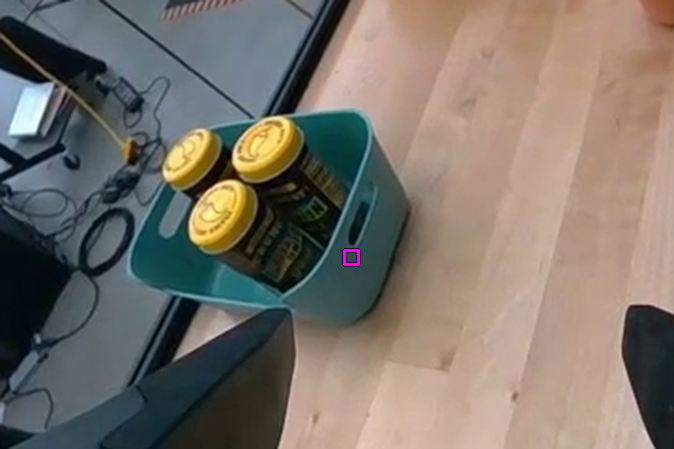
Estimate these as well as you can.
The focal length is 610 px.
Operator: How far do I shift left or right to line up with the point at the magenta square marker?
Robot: left: 3.9 cm
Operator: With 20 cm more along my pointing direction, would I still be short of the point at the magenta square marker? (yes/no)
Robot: yes
